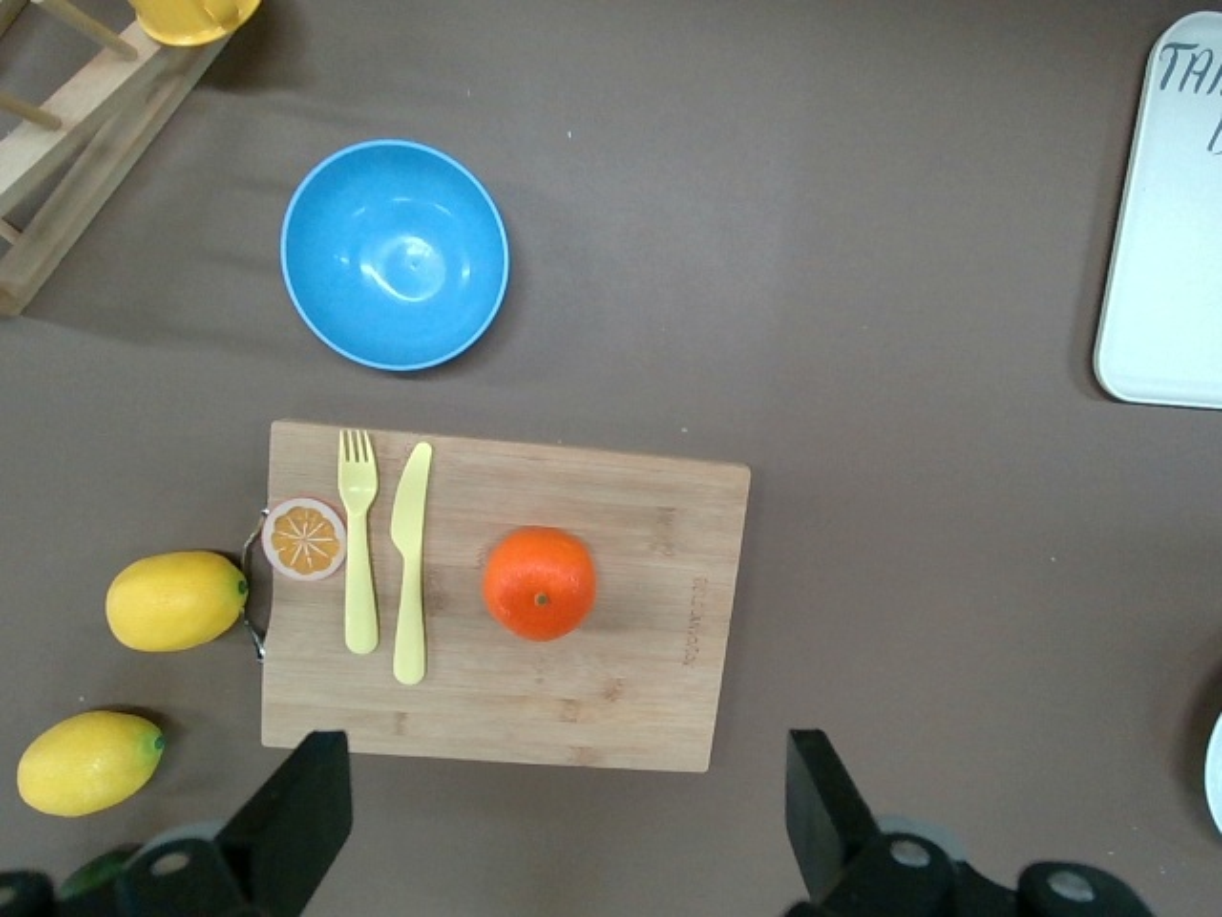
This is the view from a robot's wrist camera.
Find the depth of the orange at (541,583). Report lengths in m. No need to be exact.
0.47 meters.
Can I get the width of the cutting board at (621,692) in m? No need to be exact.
0.32 meters.
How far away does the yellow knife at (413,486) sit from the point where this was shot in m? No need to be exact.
0.51 meters.
